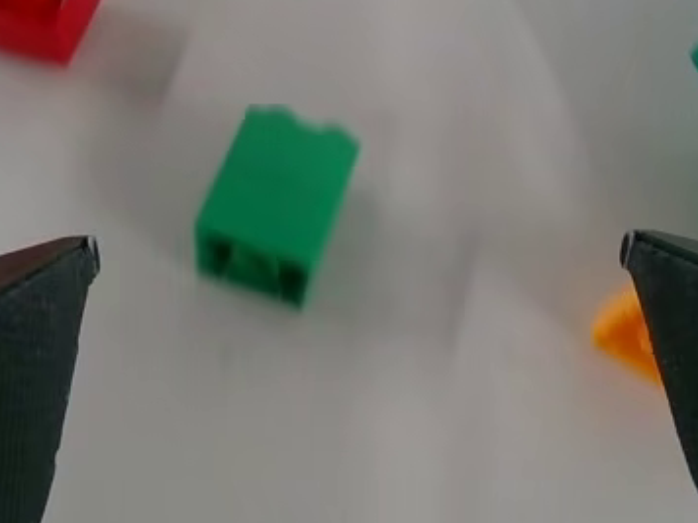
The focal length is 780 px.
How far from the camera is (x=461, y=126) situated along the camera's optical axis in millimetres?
233

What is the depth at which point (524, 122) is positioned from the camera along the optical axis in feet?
0.77

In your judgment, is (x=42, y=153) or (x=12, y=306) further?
(x=42, y=153)

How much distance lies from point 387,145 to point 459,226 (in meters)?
0.03

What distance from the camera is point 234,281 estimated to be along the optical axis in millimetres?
201

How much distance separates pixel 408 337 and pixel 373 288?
16mm

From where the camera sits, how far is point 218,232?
18.5 cm

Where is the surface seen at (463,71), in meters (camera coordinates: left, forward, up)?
(-0.036, 0.242, 0.060)

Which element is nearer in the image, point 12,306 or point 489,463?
point 12,306

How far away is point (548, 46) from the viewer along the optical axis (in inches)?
9.86

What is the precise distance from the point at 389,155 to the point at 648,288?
0.430 feet

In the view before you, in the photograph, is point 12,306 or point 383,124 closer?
point 12,306

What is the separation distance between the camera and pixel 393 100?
0.23 meters

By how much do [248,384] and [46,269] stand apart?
0.11 metres

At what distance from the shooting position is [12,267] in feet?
0.28

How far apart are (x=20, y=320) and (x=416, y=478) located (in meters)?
0.13

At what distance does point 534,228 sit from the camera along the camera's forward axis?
0.721ft

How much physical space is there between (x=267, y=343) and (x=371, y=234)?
43mm

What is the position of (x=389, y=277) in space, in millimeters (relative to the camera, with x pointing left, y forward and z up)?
(-11, 209, -4)

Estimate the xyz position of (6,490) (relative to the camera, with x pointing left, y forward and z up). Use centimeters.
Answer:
(3.3, 7.5, -2.2)

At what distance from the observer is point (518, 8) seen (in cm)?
25.7
